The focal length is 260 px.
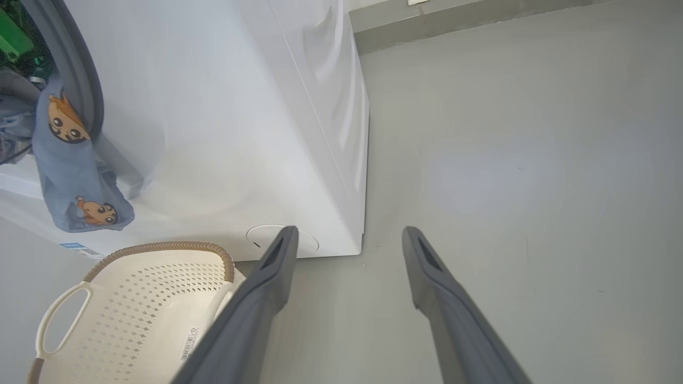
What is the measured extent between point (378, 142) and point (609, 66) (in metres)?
0.520

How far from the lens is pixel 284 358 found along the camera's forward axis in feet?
1.182

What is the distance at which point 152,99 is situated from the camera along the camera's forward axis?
21.5 centimetres

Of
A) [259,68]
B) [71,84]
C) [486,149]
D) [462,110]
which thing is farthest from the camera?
[462,110]

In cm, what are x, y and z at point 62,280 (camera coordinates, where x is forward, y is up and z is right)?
(61.2, -21.9, -68.7)

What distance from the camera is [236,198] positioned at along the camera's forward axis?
302 millimetres

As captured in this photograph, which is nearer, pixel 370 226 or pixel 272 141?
pixel 272 141

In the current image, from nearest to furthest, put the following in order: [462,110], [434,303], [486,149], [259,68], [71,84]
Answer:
[434,303], [259,68], [71,84], [486,149], [462,110]

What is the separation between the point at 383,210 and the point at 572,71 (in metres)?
0.536

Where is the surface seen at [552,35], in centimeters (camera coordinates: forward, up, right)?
(66.8, 41.6, 56.0)

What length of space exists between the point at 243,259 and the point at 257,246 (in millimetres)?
69

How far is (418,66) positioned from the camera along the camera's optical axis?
744 millimetres

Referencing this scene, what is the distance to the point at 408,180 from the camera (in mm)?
496

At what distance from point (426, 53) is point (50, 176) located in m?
0.868

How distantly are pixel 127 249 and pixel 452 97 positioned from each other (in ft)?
2.318

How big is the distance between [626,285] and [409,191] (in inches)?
11.94

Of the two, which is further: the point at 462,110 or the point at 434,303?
the point at 462,110

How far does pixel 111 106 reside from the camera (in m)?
0.235

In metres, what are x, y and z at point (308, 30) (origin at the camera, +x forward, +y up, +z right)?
(0.264, 0.165, -0.034)

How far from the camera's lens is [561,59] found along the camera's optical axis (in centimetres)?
59.4

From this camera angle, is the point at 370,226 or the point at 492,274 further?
the point at 370,226

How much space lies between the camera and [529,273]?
33.8 cm

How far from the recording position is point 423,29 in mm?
789
